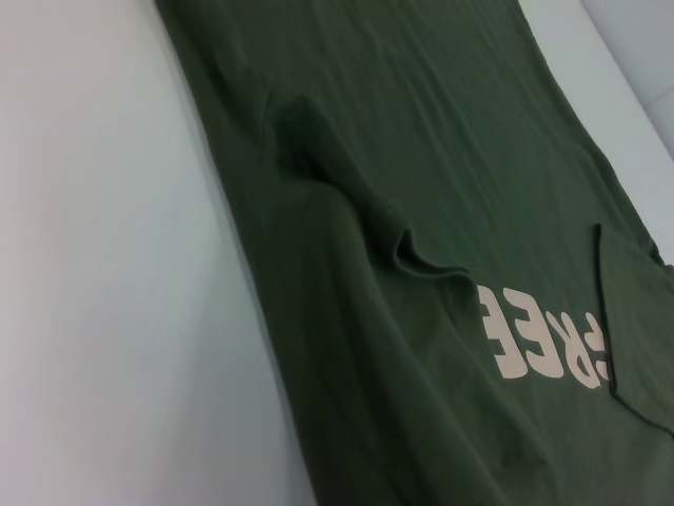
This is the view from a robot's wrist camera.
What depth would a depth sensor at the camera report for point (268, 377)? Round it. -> 0.22m.
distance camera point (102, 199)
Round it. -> 0.22m.
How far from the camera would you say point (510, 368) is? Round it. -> 0.33m.
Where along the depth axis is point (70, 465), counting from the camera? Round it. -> 0.17m.
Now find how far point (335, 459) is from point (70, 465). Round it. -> 0.09m.
